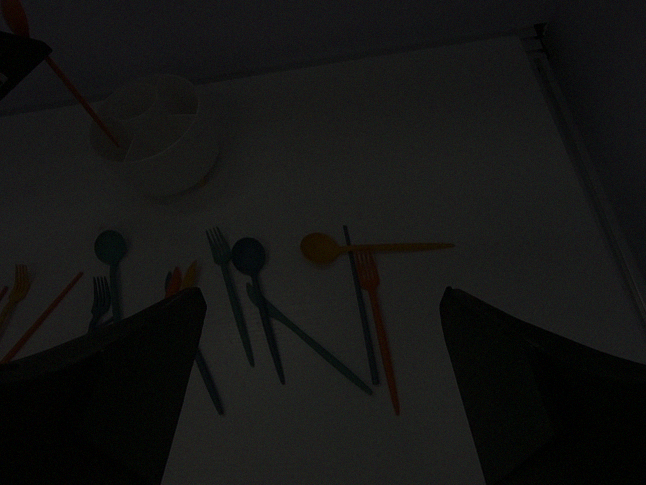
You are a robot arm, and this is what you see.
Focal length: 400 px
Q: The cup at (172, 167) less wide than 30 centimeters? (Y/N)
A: Y.
